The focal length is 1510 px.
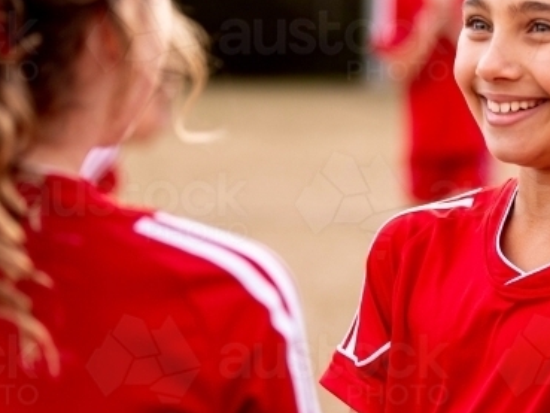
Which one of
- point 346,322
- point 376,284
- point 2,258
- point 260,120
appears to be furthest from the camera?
point 260,120

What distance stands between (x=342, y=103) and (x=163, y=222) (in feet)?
72.7

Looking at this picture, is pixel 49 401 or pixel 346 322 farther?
pixel 346 322

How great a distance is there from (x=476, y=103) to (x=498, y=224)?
0.59ft

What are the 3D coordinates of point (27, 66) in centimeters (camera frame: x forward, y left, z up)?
(136, 22, 12)

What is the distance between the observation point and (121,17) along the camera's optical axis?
1.40 m

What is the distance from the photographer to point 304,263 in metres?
9.08

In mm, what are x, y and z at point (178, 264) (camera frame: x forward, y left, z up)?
(1349, 84, -50)

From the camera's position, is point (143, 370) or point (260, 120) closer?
point (143, 370)

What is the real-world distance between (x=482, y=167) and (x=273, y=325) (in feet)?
17.9

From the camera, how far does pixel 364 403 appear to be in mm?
2109

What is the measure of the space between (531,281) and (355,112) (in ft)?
64.5

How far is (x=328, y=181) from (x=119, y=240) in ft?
40.1

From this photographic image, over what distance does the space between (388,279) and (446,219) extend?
12 cm

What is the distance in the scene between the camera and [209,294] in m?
1.35

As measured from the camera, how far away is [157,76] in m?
1.46

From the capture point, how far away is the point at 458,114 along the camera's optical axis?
22.0 ft

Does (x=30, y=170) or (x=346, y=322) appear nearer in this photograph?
(x=30, y=170)

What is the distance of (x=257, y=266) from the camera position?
53.7 inches

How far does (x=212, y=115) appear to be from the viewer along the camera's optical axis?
2051cm

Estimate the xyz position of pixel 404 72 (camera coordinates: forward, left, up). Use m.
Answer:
(6.90, -0.59, 0.61)

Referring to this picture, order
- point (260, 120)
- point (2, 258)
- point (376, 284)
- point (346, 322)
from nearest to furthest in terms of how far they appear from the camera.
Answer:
point (2, 258)
point (376, 284)
point (346, 322)
point (260, 120)

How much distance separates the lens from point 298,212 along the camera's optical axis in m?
11.5
